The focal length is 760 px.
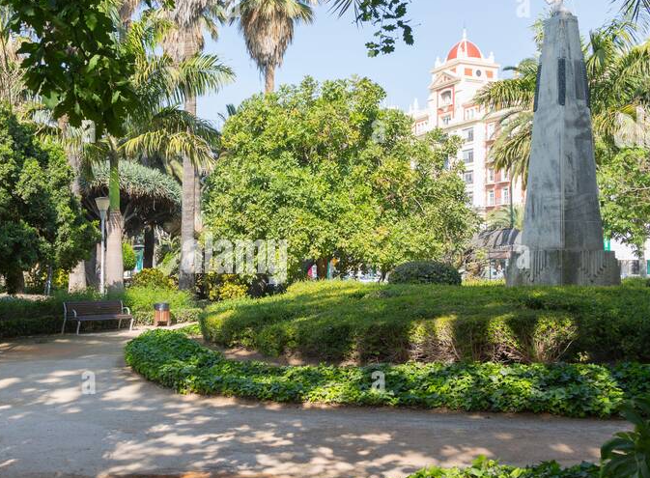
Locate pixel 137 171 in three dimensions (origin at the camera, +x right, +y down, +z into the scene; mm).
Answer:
(-8580, -3082, 34293)

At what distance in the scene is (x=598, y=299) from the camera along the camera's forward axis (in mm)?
11360

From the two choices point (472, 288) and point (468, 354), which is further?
point (472, 288)

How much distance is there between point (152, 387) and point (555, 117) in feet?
30.4

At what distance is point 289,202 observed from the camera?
23.0 m

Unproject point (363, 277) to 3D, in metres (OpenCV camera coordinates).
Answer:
(2.24, 2.39, 46.44)

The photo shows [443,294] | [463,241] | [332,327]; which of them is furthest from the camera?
[463,241]

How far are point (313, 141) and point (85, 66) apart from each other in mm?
20719

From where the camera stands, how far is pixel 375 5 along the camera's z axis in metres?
5.23

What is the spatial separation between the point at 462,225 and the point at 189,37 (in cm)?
1703

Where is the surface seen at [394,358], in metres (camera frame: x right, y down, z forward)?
(0.98, 1.74, 11.03)

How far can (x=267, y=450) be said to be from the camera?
698cm

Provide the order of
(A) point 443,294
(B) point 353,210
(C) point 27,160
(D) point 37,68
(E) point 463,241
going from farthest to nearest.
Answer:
(E) point 463,241 → (B) point 353,210 → (C) point 27,160 → (A) point 443,294 → (D) point 37,68

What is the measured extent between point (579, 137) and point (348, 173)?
10.0m

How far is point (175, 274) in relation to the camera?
1270 inches

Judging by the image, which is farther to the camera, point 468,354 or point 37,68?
point 468,354

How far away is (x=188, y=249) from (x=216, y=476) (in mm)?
20751

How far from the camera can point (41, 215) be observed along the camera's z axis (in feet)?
57.4

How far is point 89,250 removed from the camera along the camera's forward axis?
2115 centimetres

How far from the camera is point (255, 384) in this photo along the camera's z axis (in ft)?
31.5

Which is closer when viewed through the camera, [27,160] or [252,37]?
[27,160]

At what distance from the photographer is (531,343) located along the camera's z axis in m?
10.5

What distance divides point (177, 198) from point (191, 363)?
26614 millimetres
